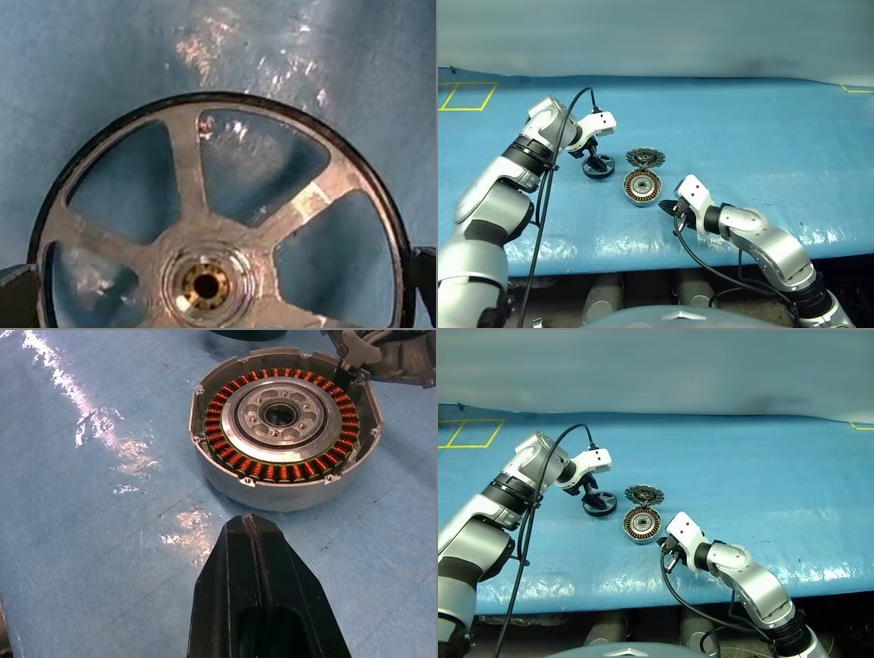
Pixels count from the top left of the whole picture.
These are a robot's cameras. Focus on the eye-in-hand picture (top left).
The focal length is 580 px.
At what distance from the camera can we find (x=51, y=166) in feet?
0.473

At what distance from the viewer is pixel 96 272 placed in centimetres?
14.3

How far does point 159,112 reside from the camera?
0.125m

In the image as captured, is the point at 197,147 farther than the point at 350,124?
No

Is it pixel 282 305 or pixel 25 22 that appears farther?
pixel 25 22

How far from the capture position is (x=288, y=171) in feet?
0.483

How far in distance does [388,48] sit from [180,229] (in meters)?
0.071

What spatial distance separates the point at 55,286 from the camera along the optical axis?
142 mm

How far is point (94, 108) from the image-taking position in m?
0.143

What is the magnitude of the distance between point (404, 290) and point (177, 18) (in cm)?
8.2

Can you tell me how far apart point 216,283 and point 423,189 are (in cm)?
6.4

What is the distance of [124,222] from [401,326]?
0.225 feet

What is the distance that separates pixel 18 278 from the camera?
0.300ft

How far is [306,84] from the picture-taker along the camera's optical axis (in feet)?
0.481

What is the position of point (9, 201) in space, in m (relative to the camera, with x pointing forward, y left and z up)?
(0.145, 0.054, -0.010)

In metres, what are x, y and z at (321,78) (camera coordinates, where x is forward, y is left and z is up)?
(0.147, -0.026, 0.021)

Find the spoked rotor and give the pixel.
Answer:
[218,289]
